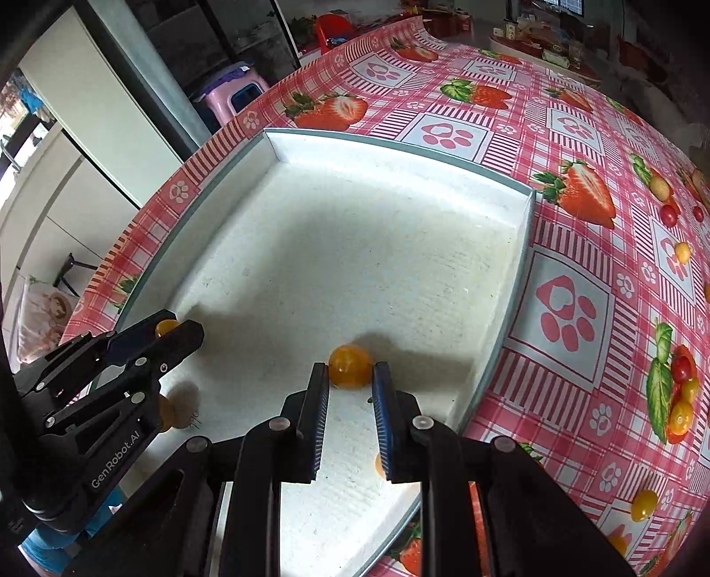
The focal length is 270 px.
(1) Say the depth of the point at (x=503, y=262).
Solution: Around 0.14 m.
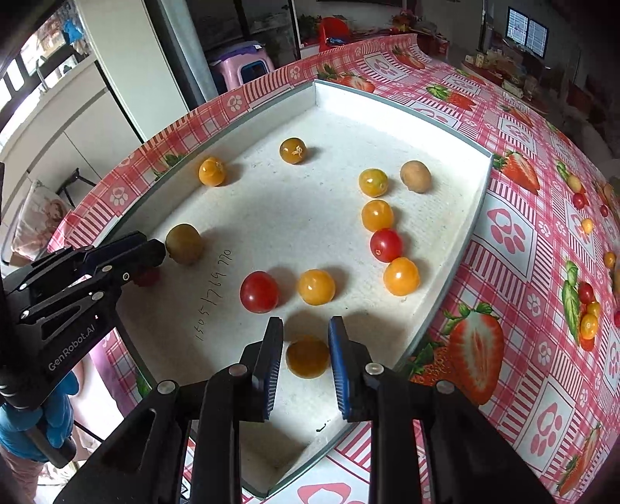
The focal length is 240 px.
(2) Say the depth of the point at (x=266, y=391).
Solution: Around 0.07 m.
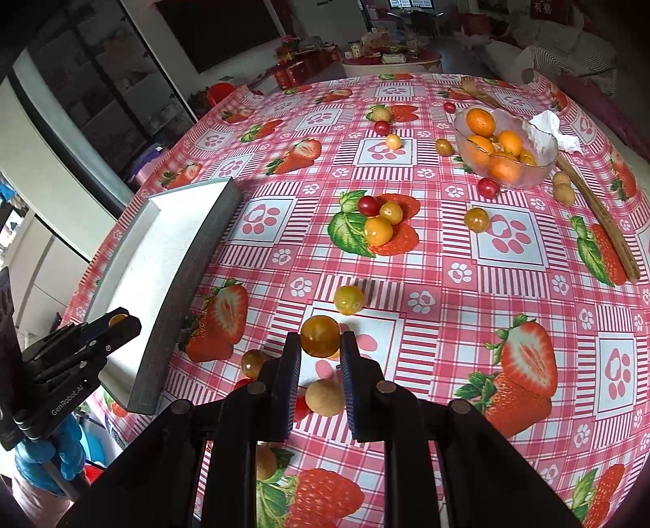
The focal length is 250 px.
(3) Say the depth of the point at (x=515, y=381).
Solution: Around 0.12 m.
